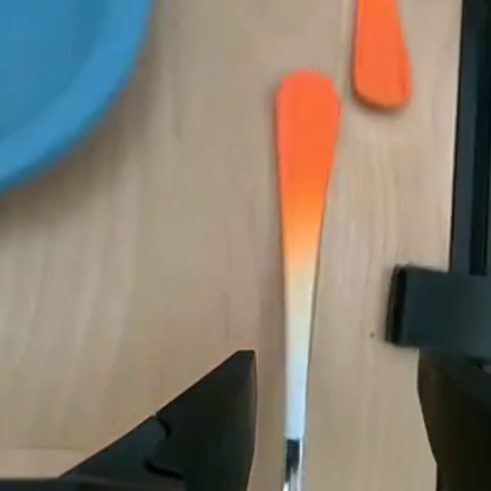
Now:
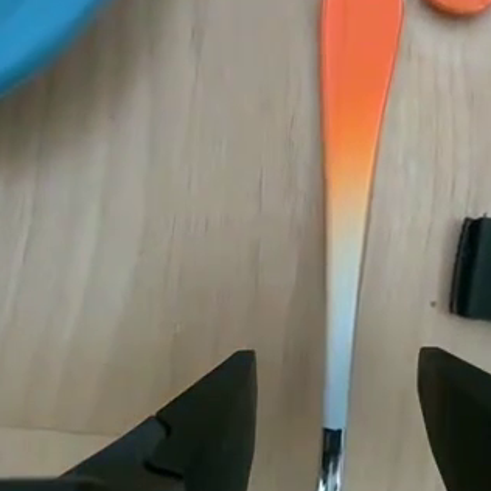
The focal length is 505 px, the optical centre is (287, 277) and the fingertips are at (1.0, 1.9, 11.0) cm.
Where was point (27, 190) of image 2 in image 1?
[38, 249]
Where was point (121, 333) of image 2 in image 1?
[118, 363]
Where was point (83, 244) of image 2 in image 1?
[85, 292]
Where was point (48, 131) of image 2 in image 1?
[58, 202]
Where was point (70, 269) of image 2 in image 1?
[75, 313]
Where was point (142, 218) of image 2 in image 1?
[134, 269]
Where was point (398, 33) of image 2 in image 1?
[337, 121]
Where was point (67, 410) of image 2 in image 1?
[74, 430]
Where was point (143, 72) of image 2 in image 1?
[134, 155]
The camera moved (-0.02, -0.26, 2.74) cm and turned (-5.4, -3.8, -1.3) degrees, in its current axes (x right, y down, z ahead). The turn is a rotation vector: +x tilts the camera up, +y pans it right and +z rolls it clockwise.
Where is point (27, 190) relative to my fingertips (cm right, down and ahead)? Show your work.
In image 1: (38, 249)
Lens distortion: small
Corrected for the turn = (38, 249) rotated by (5.4, 3.8, 1.3) degrees = (77, 197)
Disparity in x = 77 − 27 = 50 px
Pixels from centre = 77 − 287 = -210 px
Depth = (focal length × move right − pixels from centre × move ahead) / disparity = (505 × (-0.02) − (-210) × 2.74) / 50 = (-10.1 − (-575.4)) / 50 = 565.3 / 50 = 11.3 cm
Right of the camera = (x − centre x) × depth / focal length = (27 − 287) × 11.3 / 505 = -5.8 cm
Down from the camera = (y − centre y) × depth / focal length = (190 − 277) × 11.3 / 505 = -1.9 cm
Offset = (right, down, depth) − fingertips = (-5.8, -1.9, 11.3) − (1.0, 1.9, 11.0) = (-6.8, -3.8, 0.3) cm
Between the fingers? no
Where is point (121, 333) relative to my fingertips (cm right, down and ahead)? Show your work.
In image 1: (118, 363)
Lens distortion: small
Corrected for the turn = (118, 363) rotated by (5.4, 3.8, 1.3) degrees = (155, 310)
Disparity in x = 155 − 121 = 34 px
Pixels from centre = 155 − 287 = -132 px
Depth = (focal length × move right − pixels from centre × move ahead) / disparity = (505 × (-0.02) − (-132) × 2.74) / 34 = (-10.1 − (-361.68)) / 34 = 351.58 / 34 = 10.3 cm
Right of the camera = (x − centre x) × depth / focal length = (121 − 287) × 10.3 / 505 = -3.4 cm
Down from the camera = (y − centre y) × depth / focal length = (333 − 277) × 10.3 / 505 = 1.1 cm
Offset = (right, down, depth) − fingertips = (-3.4, 1.1, 10.3) − (1.0, 1.9, 11.0) = (-4.4, -0.8, -0.7) cm
Between the fingers? maybe
